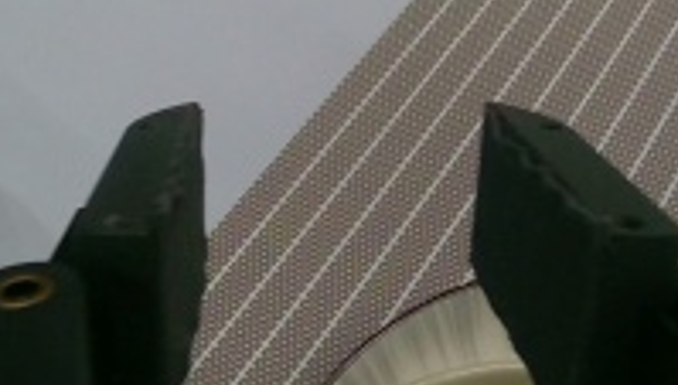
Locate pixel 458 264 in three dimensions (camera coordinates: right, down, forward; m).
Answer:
(0.037, 0.022, 0.242)

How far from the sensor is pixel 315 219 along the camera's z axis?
24.8 cm

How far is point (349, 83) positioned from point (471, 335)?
0.352 feet

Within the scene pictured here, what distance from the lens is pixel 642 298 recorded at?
0.08m

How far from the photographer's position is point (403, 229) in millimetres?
247

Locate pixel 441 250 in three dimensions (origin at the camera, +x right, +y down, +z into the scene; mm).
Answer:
(32, 18, 243)

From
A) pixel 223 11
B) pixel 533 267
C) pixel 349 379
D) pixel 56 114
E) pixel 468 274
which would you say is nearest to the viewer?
pixel 533 267

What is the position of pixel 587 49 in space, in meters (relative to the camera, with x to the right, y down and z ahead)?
(0.092, -0.054, 0.281)

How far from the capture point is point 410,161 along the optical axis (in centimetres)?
25.9

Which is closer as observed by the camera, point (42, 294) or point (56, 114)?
point (42, 294)

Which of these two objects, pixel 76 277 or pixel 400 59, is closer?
pixel 76 277

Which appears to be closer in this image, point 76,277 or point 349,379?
point 76,277

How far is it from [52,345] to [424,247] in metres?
0.19

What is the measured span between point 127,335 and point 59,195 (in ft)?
0.63

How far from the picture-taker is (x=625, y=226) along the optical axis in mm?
77

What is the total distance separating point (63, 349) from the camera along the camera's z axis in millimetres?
62

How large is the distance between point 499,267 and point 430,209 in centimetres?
15.2

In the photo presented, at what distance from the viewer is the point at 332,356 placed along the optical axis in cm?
22.8

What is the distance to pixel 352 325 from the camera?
232 mm

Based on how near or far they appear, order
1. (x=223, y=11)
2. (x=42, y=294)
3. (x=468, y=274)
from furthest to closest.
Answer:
(x=223, y=11) → (x=468, y=274) → (x=42, y=294)

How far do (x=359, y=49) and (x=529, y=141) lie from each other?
195 millimetres

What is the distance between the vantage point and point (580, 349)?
0.260ft
